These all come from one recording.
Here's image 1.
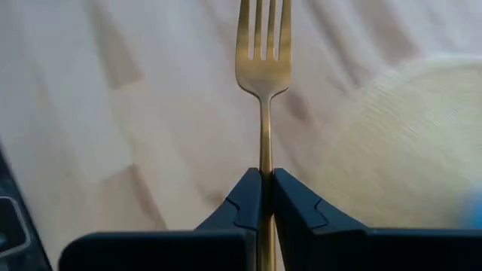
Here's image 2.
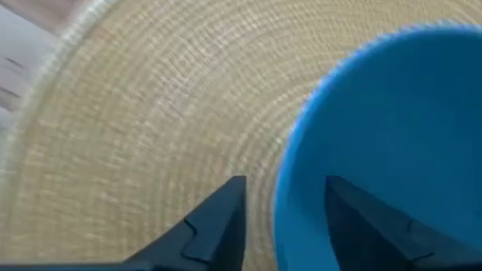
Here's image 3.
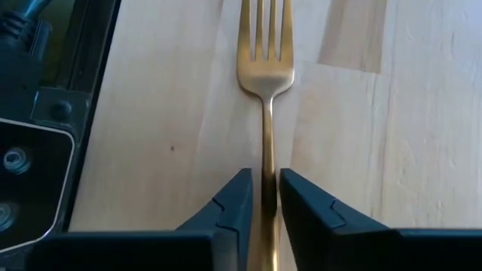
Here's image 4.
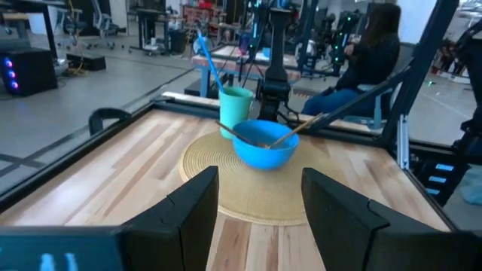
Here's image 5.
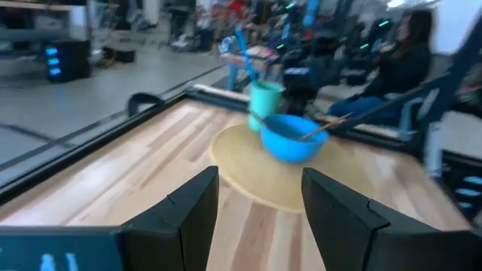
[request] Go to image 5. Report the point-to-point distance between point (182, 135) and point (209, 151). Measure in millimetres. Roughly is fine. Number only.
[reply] 100
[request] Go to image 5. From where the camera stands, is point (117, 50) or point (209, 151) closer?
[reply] point (209, 151)
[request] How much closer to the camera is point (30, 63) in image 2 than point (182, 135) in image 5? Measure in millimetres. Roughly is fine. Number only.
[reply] 465
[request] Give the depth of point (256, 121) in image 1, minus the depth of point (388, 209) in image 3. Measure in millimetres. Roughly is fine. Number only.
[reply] 126
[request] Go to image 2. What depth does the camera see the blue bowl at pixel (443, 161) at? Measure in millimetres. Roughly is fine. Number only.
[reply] 142
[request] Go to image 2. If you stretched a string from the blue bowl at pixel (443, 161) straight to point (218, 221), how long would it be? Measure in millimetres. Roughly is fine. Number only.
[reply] 114
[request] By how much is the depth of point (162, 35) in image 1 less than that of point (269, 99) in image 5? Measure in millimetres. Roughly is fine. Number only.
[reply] 433
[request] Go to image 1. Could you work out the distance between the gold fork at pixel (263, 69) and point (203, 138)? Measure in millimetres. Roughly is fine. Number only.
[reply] 128
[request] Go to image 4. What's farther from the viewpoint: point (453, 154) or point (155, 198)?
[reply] point (453, 154)
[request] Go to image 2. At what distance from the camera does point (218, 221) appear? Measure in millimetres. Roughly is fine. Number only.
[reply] 73
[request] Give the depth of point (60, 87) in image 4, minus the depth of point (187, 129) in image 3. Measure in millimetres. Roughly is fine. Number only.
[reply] 3664
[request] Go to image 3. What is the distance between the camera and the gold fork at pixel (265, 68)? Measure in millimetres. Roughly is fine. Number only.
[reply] 107
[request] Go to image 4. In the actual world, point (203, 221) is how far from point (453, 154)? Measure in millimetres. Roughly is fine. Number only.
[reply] 981
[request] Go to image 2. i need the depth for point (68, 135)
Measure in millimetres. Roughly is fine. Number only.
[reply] 169
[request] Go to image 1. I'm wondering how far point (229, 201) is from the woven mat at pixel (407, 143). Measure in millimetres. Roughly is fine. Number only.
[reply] 232
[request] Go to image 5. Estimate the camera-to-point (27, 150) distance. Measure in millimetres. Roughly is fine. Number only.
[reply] 1984
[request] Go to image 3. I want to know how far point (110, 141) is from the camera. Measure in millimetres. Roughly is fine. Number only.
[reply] 103
